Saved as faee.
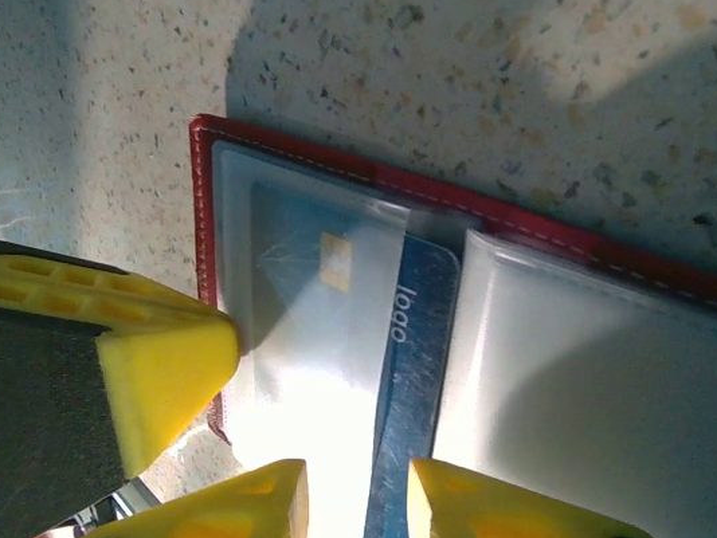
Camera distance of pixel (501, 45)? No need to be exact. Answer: About 8 cm from the camera.
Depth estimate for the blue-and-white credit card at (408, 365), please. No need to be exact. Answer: That's 10 cm.
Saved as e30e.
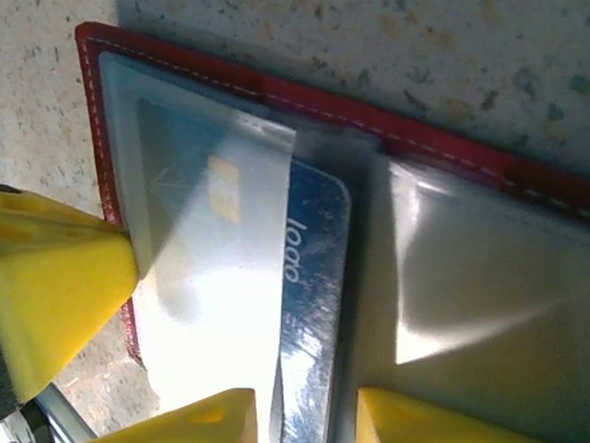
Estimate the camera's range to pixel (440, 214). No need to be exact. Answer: I'd estimate 7 cm.
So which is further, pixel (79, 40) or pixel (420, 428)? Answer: Pixel (79, 40) is farther.
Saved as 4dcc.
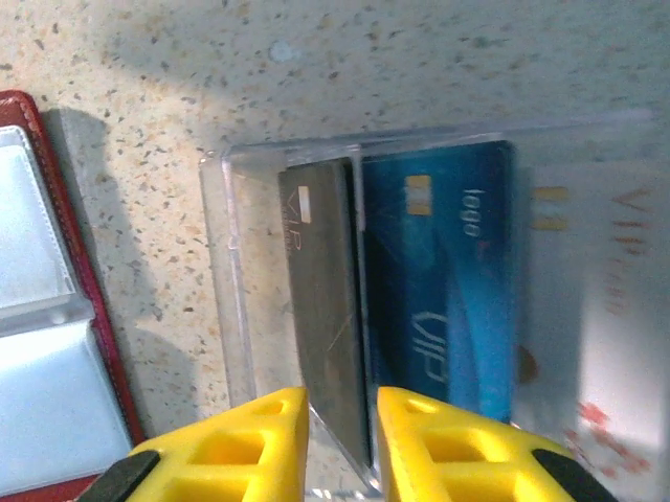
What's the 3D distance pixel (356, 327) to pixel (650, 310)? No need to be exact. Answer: The distance is about 7 cm.
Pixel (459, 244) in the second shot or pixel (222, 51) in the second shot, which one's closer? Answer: Going with pixel (459, 244) in the second shot.
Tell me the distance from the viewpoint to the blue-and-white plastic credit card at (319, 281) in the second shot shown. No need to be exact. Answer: It's about 8 cm away.
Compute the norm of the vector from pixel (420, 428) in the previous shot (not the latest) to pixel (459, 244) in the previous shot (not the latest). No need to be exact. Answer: Around 3 cm, point to point.
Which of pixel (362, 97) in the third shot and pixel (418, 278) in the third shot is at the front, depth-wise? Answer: I'd say pixel (418, 278) in the third shot.
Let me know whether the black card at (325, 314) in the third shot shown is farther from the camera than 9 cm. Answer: Yep.
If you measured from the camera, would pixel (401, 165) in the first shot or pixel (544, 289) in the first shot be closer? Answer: Pretty sure it's pixel (544, 289) in the first shot.
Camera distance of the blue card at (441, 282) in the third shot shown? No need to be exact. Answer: The camera is 11 cm from the blue card at (441, 282) in the third shot shown.
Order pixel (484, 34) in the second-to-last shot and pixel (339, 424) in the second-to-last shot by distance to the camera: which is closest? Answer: The nearer one is pixel (484, 34) in the second-to-last shot.
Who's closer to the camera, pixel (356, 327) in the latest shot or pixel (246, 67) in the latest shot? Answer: Pixel (356, 327) in the latest shot is in front.
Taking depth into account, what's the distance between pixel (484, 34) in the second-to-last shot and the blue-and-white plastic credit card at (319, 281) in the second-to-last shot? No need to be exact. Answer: 4 cm or so.
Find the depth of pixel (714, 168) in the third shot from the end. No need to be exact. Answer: I'd say 7 cm.
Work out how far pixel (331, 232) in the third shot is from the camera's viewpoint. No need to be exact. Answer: Looks like 11 cm.
